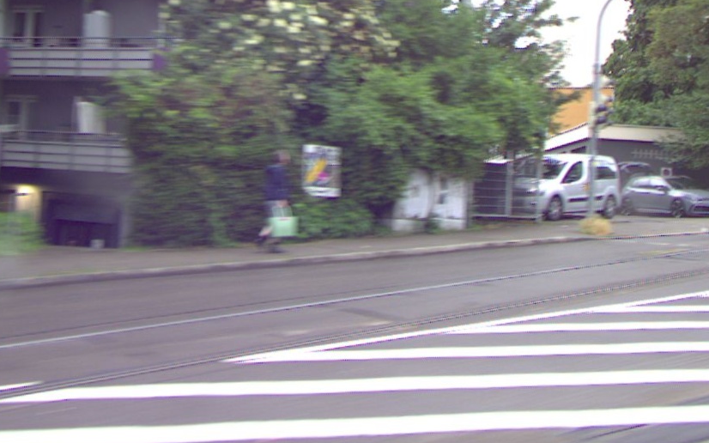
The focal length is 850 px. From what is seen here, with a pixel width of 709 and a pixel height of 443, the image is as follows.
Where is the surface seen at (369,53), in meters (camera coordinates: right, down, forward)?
(0.33, -3.76, 19.70)

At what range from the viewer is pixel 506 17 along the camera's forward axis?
77.4 feet

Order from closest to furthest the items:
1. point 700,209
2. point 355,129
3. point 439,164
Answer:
point 355,129 → point 439,164 → point 700,209

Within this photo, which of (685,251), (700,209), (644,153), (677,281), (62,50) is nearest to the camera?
(677,281)

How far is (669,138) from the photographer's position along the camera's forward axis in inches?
1257

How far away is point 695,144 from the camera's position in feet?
104

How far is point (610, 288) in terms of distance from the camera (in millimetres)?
10766

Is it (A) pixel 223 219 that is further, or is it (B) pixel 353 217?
(B) pixel 353 217

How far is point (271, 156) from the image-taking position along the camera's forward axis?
14626mm

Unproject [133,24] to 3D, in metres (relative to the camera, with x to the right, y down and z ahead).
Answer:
(-6.58, -5.63, 24.28)

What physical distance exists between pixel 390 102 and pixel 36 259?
8547mm

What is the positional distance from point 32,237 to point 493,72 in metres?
11.6

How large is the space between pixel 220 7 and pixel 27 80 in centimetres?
1065

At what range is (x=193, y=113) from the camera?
14.7m

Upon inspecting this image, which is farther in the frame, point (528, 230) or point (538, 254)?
point (528, 230)

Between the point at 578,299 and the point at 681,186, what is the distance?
2262 cm

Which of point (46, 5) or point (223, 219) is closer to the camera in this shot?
point (223, 219)

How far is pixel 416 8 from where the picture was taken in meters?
20.5

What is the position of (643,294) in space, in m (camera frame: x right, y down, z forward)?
(3.27, 0.78, 10.34)

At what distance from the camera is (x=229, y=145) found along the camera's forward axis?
50.1 feet

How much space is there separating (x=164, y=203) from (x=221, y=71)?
2641 millimetres

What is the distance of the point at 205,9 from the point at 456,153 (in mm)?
6539

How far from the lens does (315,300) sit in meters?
9.21
